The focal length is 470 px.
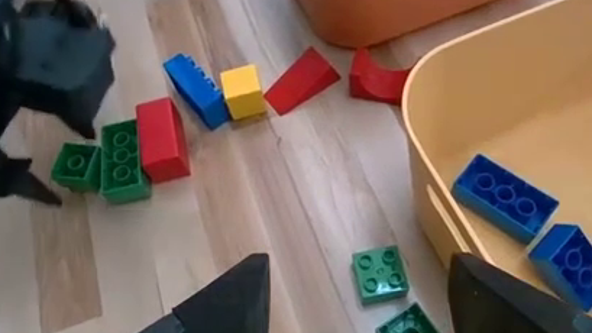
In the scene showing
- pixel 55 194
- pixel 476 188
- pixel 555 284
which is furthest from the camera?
pixel 55 194

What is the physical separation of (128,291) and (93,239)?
0.06m

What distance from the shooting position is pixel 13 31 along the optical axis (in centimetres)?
28.0

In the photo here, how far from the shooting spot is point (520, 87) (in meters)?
0.32

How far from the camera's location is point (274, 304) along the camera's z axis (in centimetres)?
32.5

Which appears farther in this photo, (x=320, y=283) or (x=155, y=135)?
(x=155, y=135)

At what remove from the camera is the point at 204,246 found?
13.95 inches

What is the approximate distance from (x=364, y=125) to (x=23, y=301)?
0.969 ft

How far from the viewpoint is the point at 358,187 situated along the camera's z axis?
363mm

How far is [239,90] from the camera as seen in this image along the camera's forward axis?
15.26 inches

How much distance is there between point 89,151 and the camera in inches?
15.32

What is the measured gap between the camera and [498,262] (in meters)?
0.32

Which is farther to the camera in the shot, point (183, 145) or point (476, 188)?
point (183, 145)

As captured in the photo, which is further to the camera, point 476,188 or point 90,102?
point 476,188

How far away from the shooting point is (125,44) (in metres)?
0.47

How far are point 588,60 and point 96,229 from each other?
1.274 feet

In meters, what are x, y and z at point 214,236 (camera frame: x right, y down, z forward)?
(-0.061, 0.054, 0.357)

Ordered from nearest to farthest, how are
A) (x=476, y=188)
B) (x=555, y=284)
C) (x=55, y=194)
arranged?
(x=555, y=284), (x=476, y=188), (x=55, y=194)

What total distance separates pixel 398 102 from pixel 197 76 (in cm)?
16.9

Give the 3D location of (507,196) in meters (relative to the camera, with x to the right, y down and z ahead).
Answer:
(0.149, 0.021, 0.324)

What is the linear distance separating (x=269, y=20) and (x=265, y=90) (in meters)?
0.09

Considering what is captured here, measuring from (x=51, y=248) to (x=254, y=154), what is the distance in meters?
0.17

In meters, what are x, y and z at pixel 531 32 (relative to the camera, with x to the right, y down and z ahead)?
(0.144, -0.081, 0.286)
